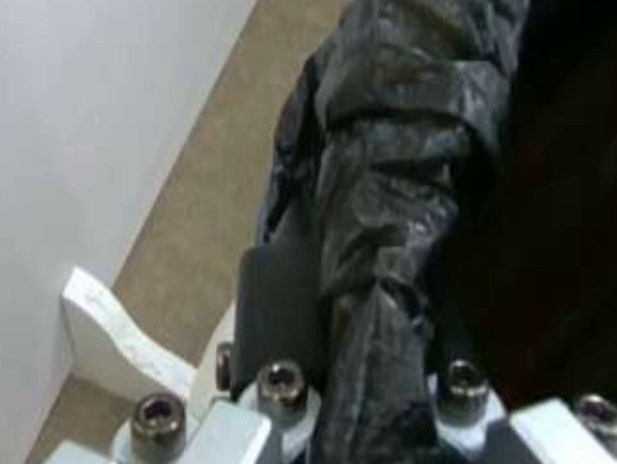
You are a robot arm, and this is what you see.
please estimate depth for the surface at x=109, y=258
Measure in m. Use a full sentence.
The surface at x=109, y=258 sits 0.556 metres from the camera.

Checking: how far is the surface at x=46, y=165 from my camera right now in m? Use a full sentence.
Looking through the camera, the surface at x=46, y=165 is about 0.402 metres away.

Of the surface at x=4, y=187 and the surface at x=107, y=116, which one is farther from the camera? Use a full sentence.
Of the surface at x=107, y=116 and the surface at x=4, y=187, the one with the larger depth is the surface at x=107, y=116.

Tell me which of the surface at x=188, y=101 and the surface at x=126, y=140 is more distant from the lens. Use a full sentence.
Of the pair the surface at x=188, y=101 and the surface at x=126, y=140, the one farther out is the surface at x=188, y=101.

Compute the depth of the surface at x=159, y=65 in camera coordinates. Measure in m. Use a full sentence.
In this image, the depth of the surface at x=159, y=65 is roughly 0.544 metres.

